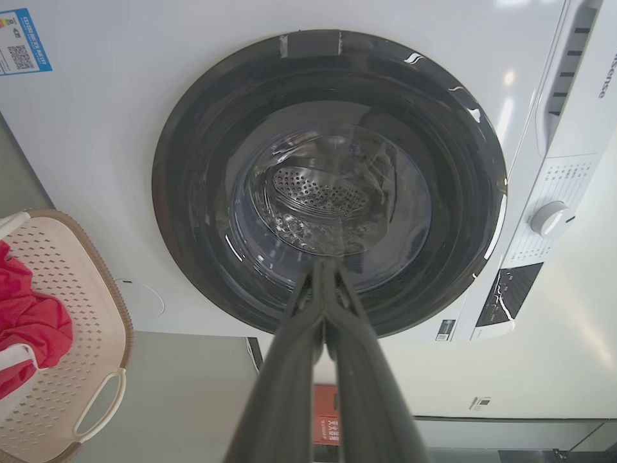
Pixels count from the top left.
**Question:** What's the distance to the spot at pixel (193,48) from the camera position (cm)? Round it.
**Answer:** 34 cm.

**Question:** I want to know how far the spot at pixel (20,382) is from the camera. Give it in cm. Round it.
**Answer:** 40 cm.

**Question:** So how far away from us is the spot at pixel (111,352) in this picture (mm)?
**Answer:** 519 mm.

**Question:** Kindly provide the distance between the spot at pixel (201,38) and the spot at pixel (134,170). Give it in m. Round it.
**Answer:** 0.21 m.

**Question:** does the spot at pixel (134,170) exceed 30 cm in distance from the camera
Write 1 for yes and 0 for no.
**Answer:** 1

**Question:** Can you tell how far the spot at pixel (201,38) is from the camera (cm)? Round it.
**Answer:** 33 cm.

